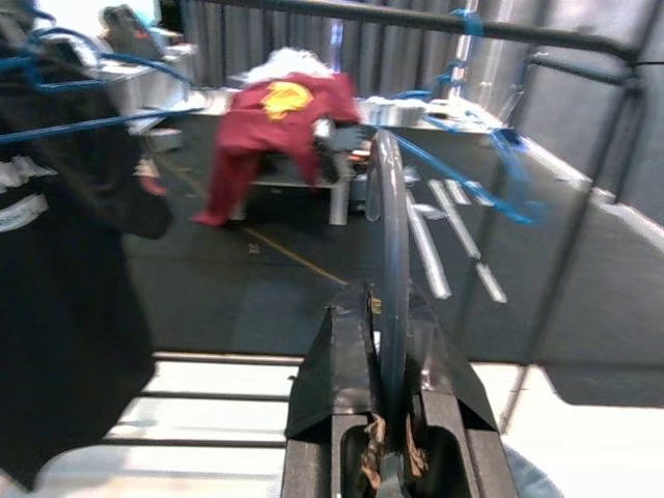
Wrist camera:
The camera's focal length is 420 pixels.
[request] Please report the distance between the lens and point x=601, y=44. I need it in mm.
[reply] 560 mm
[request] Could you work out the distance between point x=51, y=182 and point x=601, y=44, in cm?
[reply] 75.7 cm
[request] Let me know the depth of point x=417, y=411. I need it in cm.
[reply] 6.6 cm
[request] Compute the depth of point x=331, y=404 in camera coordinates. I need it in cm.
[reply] 6.6 cm
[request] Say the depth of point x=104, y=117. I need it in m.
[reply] 0.575 m
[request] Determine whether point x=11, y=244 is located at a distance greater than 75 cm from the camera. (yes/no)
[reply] no
